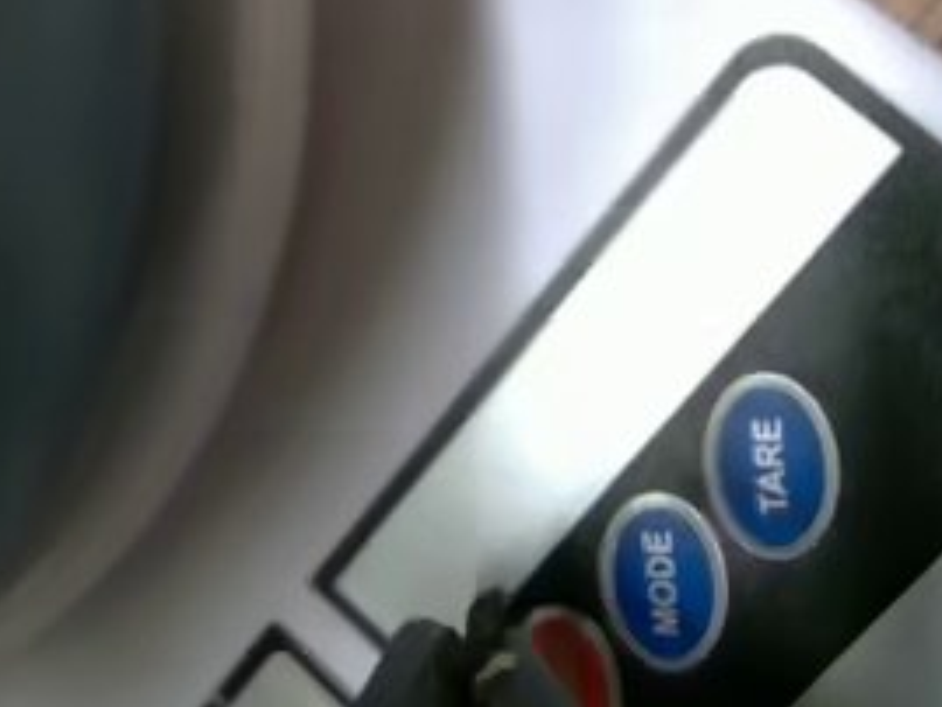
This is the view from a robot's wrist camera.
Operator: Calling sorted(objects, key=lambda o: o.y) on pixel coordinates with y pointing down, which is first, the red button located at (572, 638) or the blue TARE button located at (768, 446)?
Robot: the blue TARE button
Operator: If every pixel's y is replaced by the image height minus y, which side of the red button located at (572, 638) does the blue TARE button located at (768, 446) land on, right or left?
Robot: right
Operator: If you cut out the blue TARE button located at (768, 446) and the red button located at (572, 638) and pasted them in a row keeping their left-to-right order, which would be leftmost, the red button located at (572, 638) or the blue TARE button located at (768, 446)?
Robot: the red button
